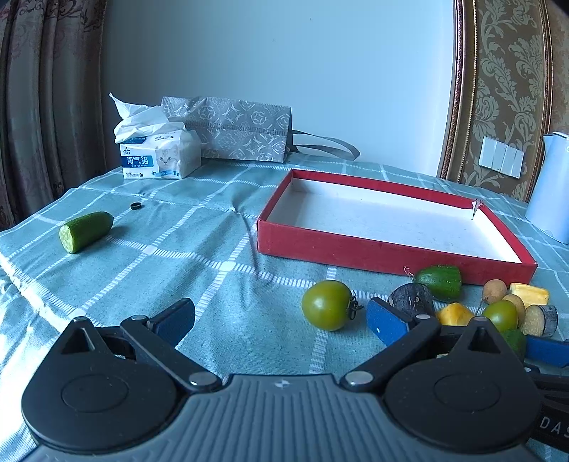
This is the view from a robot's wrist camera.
Is pixel (339, 221) farther from the camera than pixel (213, 140)? True or false? False.
Let me know the depth of pixel (320, 276). (in m) The camera sees pixel (320, 276) at a depth of 0.230 m.
checking depth order, pixel (484, 146) or pixel (367, 368) nearer the camera? In this photo, of pixel (484, 146) and pixel (367, 368), the one closer to the camera is pixel (367, 368).
